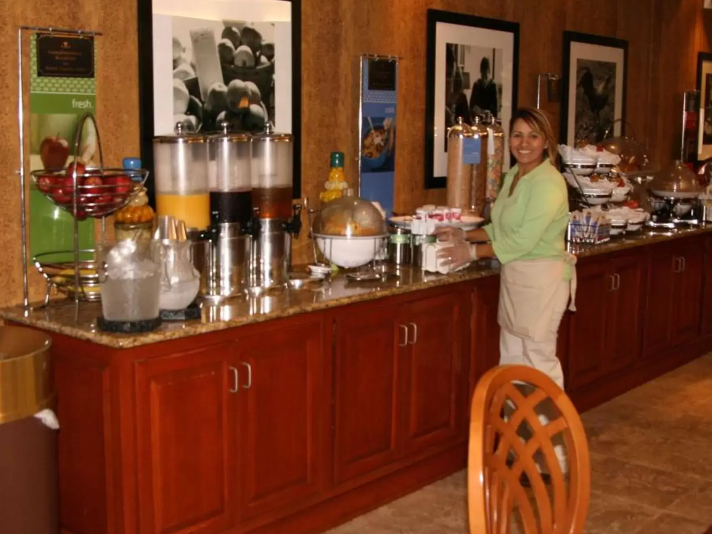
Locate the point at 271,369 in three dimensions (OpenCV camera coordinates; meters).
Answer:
(-0.29, 0.35, 3.35)

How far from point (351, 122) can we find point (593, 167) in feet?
6.03

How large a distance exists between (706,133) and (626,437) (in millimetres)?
3990

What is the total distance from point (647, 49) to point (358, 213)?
4.07 m

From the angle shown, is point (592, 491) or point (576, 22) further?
point (576, 22)

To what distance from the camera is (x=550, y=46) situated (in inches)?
238

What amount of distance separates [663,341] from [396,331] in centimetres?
281

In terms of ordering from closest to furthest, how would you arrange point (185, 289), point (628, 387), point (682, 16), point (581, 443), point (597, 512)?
point (581, 443) < point (185, 289) < point (597, 512) < point (628, 387) < point (682, 16)

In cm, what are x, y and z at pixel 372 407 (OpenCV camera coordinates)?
(6, 55, 383)

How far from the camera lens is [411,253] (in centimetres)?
437

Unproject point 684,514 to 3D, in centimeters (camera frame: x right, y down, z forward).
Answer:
(131, 99, 399)

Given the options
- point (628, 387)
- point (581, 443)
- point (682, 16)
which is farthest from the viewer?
point (682, 16)

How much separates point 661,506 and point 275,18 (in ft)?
8.47

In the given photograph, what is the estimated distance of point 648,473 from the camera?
4.45 meters

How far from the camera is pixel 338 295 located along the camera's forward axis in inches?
142

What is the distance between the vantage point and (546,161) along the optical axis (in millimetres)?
4065

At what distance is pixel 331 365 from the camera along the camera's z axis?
3.59m

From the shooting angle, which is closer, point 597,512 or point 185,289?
point 185,289

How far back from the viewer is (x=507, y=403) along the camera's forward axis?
167 inches

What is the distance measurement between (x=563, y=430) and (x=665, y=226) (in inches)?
175

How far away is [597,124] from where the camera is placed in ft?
21.8

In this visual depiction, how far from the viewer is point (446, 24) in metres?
5.13
